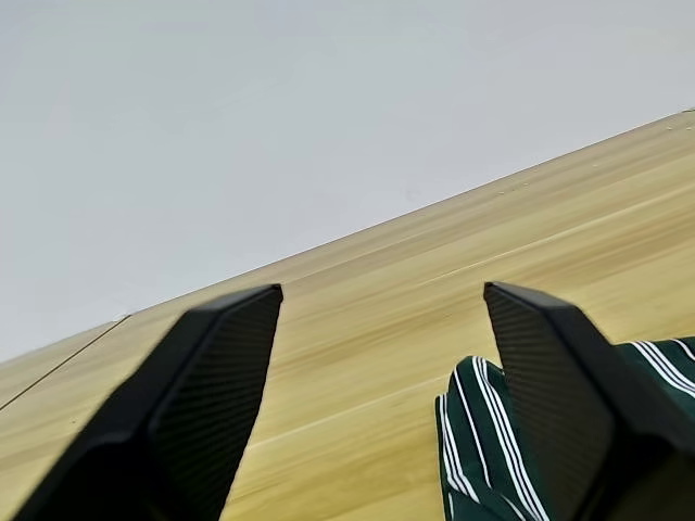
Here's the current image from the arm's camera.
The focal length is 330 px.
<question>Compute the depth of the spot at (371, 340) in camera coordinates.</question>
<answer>About 13.3 inches</answer>
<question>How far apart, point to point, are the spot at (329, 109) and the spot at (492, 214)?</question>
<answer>About 12.5 inches</answer>
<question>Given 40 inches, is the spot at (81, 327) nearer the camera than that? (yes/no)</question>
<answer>Yes</answer>
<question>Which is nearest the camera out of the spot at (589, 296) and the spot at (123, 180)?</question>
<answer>The spot at (589, 296)</answer>
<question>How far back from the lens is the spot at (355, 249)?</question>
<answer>About 22.9 inches</answer>
